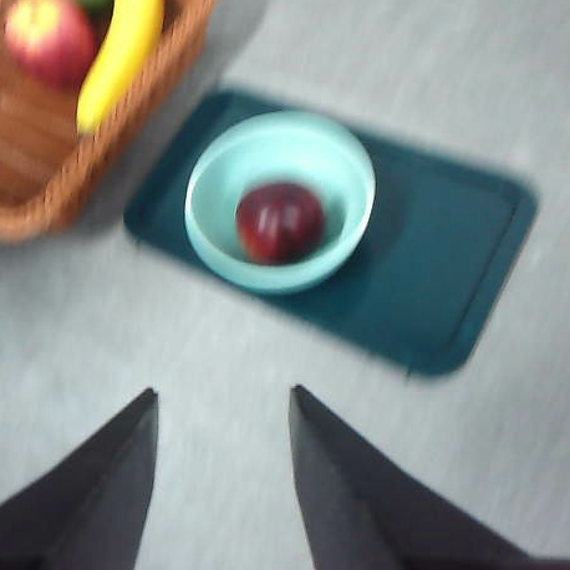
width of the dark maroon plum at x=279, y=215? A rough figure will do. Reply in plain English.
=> It measures about 2 inches.
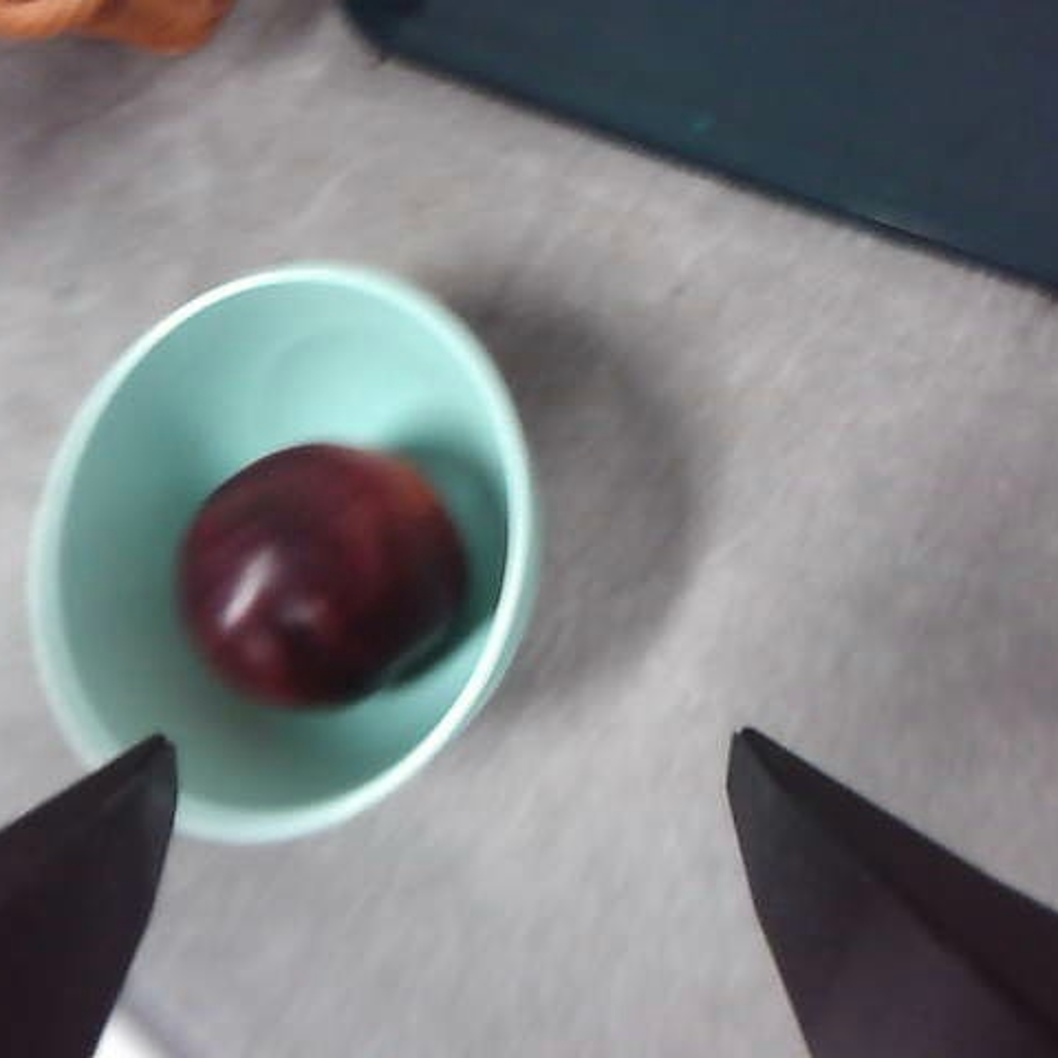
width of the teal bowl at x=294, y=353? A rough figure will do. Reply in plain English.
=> It measures about 5 inches.
